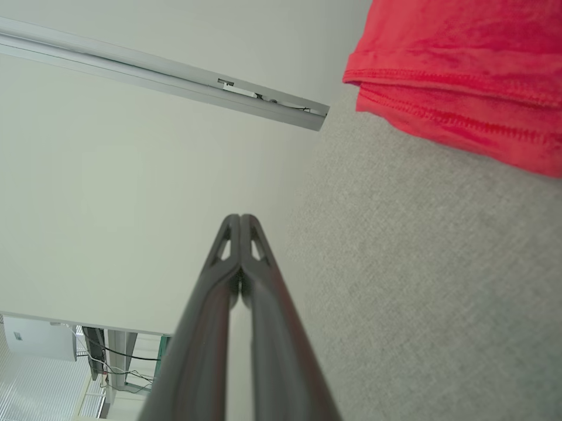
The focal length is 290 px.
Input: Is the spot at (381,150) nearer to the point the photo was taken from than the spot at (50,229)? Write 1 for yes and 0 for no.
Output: 1
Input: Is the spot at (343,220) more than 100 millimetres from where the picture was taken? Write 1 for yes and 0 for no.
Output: 1
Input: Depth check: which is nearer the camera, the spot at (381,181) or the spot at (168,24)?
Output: the spot at (381,181)
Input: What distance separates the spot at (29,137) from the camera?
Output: 597 millimetres
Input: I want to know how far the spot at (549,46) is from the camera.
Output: 101 millimetres
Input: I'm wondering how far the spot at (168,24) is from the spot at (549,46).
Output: 600 millimetres
